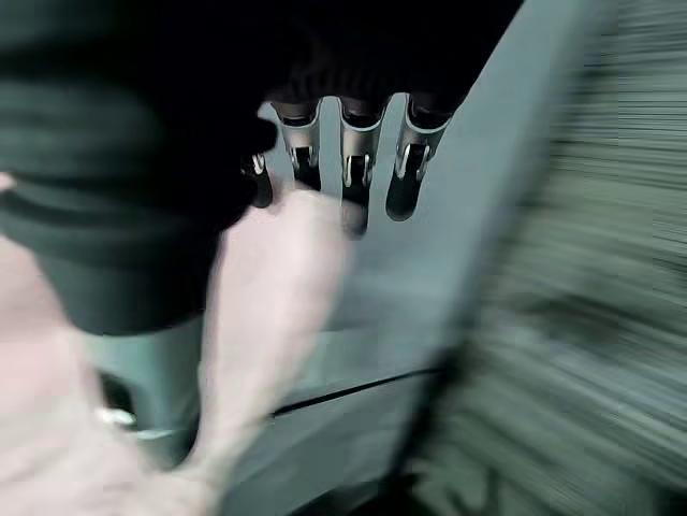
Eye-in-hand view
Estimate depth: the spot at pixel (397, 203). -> It's about 6.9in away.
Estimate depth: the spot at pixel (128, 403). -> It's about 3.4in away.
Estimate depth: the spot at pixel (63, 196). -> It's about 2.1in away.
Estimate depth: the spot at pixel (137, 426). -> It's about 3.5in away.
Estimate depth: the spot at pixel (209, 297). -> It's about 3.2in away.
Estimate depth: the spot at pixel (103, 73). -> It's about 1.8in away.
